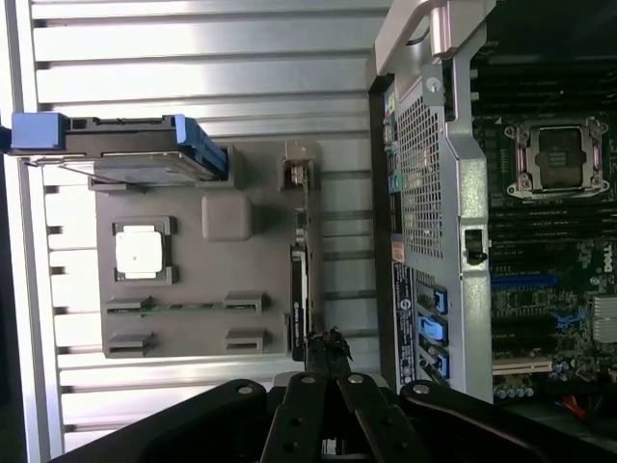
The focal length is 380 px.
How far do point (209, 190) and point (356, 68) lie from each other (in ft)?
0.61

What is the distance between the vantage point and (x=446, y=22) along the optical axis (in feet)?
0.69

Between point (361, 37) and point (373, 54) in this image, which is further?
point (361, 37)

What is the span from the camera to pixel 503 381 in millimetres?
367

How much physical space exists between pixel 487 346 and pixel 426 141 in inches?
5.34

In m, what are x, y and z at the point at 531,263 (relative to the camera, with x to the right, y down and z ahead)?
(0.217, 0.027, 0.365)

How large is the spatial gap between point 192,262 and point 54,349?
166mm

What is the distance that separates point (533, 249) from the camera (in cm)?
36.4

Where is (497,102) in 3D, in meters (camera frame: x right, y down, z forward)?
(0.180, -0.126, 0.357)

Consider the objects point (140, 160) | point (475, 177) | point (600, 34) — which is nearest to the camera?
point (475, 177)

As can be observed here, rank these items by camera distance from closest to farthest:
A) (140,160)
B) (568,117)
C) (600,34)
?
(140,160) < (600,34) < (568,117)

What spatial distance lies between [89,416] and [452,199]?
403 mm

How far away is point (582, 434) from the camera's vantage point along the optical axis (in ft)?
1.14

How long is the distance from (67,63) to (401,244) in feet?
1.20

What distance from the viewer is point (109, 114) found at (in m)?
0.37

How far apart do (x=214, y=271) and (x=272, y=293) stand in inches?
2.38

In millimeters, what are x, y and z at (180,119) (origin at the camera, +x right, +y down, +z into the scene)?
(-70, -65, 209)

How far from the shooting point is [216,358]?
1.252 feet

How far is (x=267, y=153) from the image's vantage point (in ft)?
1.21

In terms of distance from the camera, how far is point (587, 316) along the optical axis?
36.8 centimetres

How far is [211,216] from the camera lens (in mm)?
229

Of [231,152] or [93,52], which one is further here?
[93,52]

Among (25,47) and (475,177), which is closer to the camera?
(475,177)
